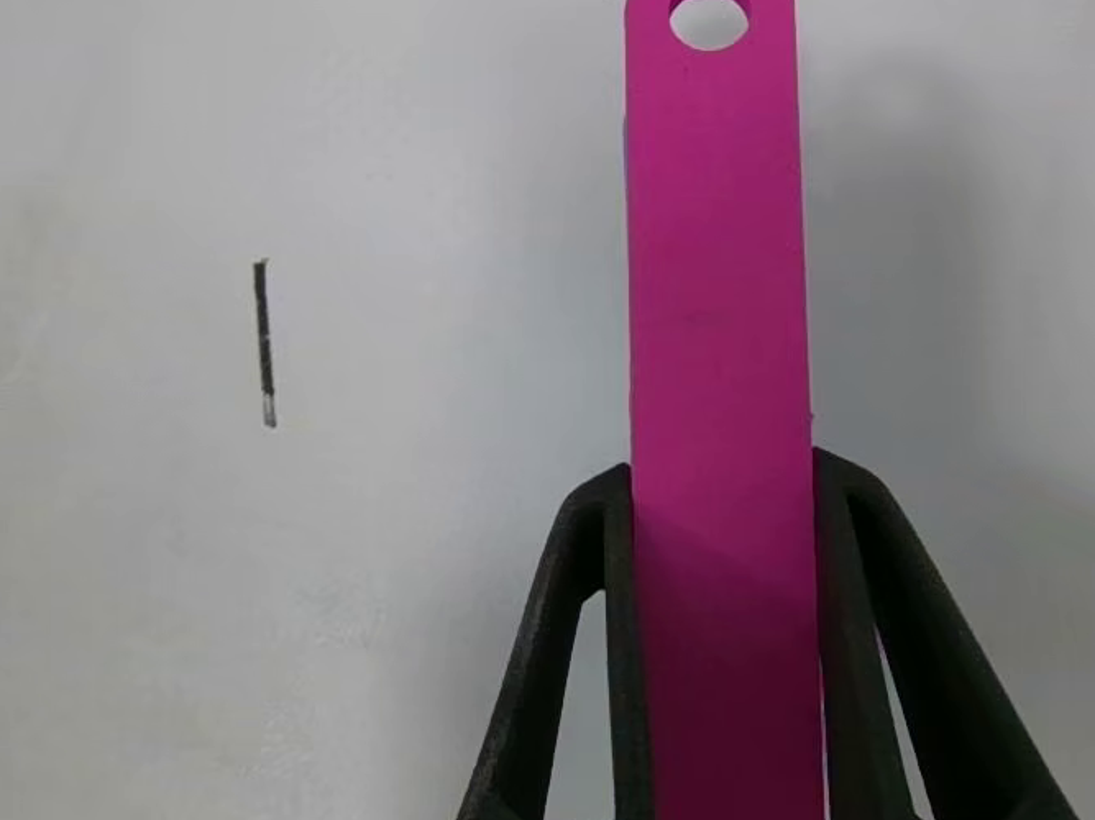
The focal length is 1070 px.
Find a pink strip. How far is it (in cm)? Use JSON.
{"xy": [713, 348], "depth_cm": 12.2}
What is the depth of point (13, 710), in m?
0.151
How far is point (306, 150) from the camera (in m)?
0.161
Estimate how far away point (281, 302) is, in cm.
15.8
